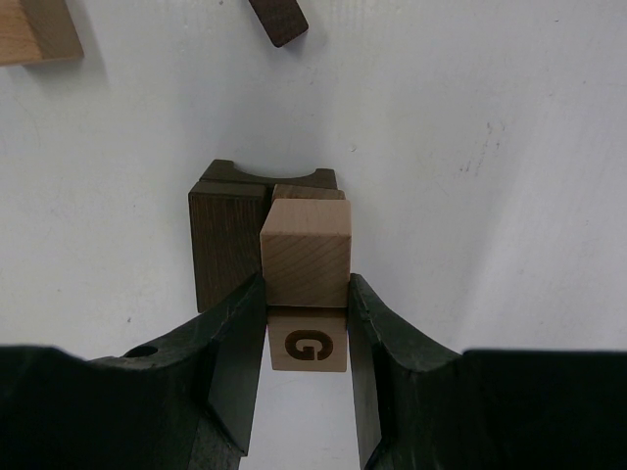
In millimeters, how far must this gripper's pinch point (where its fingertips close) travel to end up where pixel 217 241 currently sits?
42

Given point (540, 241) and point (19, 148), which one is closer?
point (19, 148)

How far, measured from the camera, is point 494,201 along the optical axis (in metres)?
0.20

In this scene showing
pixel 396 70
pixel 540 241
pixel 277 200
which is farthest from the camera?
pixel 540 241

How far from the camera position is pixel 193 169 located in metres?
0.19

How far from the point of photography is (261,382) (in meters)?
0.26

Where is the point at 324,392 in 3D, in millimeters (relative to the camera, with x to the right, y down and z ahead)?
(2, 110, 265)

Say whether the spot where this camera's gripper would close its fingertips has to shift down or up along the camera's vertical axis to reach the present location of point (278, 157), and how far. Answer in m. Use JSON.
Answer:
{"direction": "up", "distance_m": 0.056}

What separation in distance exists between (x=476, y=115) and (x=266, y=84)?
0.10 metres

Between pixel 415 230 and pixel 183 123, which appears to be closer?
pixel 183 123

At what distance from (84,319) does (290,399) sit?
0.14 m

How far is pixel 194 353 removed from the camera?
0.232 ft

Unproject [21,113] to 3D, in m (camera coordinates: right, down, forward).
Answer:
(-0.138, -0.055, 0.176)

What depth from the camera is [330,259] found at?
0.13 metres

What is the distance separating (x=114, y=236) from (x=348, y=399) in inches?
7.26

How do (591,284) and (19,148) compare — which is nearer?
(19,148)

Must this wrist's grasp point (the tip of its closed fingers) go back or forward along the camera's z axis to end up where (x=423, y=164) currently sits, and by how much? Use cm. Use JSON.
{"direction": "forward", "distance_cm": 4.3}

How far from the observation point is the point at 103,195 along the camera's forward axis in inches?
7.69

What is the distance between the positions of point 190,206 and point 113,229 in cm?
7.8

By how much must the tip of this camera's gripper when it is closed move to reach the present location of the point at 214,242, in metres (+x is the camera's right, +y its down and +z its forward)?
(-0.039, -0.015, 0.011)

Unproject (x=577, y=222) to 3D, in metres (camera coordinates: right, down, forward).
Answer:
(0.140, -0.006, 0.209)

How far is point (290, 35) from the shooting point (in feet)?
0.45

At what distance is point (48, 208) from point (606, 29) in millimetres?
278

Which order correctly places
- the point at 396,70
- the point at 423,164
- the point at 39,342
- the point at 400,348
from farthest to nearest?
1. the point at 39,342
2. the point at 423,164
3. the point at 396,70
4. the point at 400,348

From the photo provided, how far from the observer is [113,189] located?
0.19 meters

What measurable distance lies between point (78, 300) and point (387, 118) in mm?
202

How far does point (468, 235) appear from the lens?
21.1 cm
